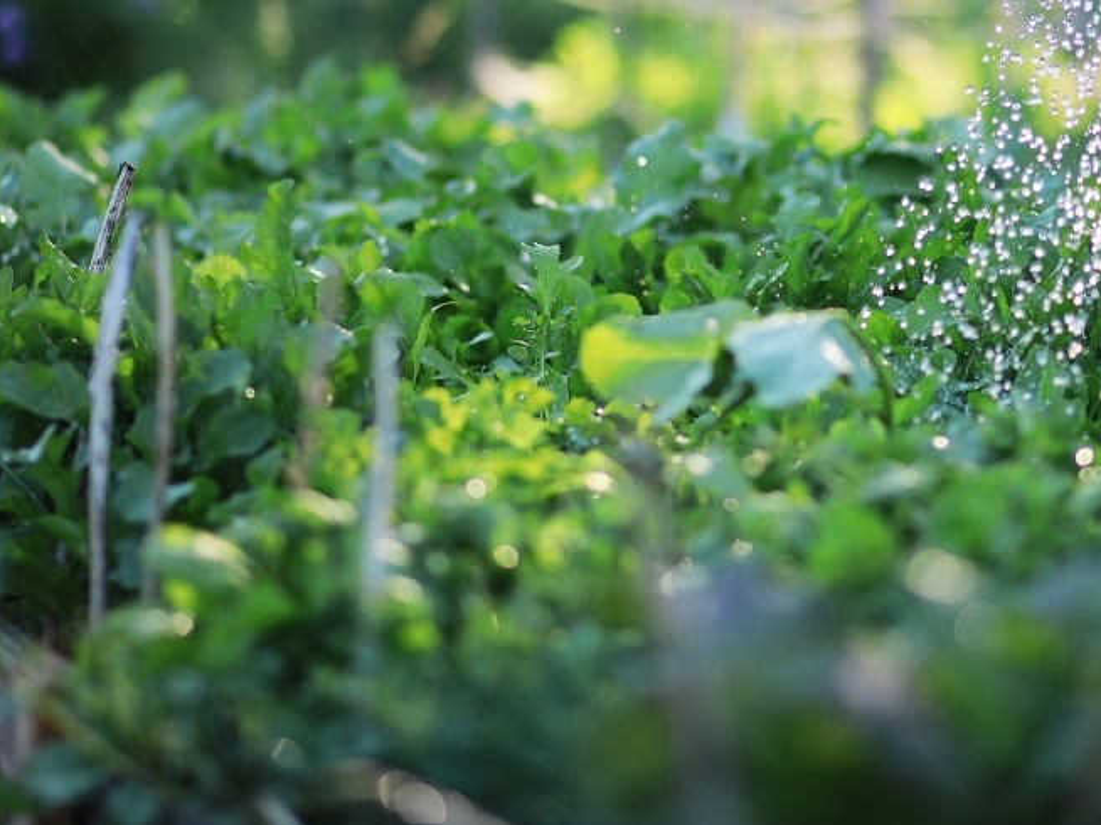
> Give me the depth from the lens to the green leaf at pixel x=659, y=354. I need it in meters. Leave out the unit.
1.49
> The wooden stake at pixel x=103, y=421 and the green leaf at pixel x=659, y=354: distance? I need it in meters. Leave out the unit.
0.35
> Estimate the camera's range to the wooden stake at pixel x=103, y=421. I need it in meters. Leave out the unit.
1.38
